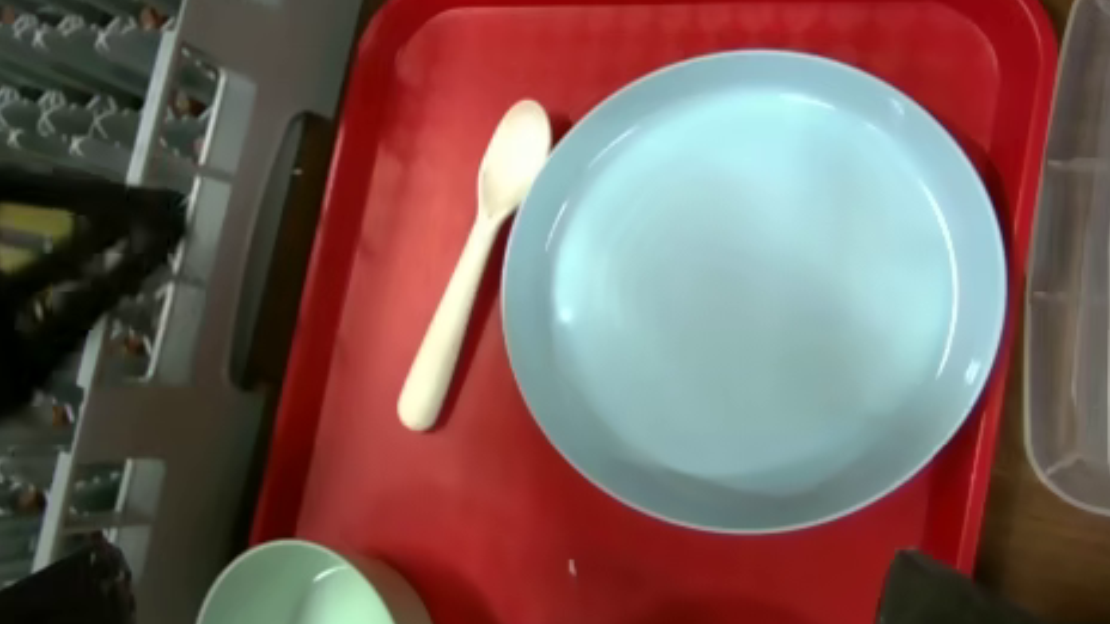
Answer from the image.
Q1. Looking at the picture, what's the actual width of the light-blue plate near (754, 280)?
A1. 18.5 cm

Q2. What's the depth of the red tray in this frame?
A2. 32.1 cm

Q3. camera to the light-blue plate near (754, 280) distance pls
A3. 30.7 cm

